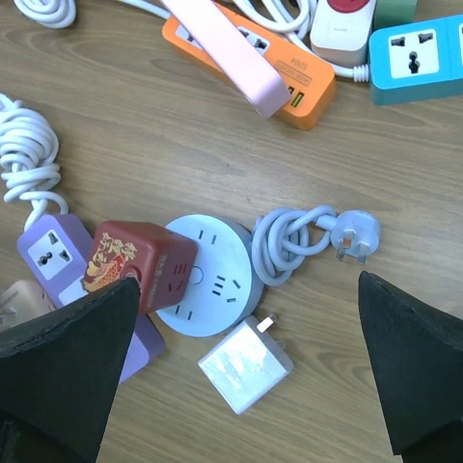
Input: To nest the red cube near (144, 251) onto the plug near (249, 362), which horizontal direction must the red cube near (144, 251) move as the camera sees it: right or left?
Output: Right
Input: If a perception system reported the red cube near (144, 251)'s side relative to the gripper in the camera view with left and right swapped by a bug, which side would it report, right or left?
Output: Right
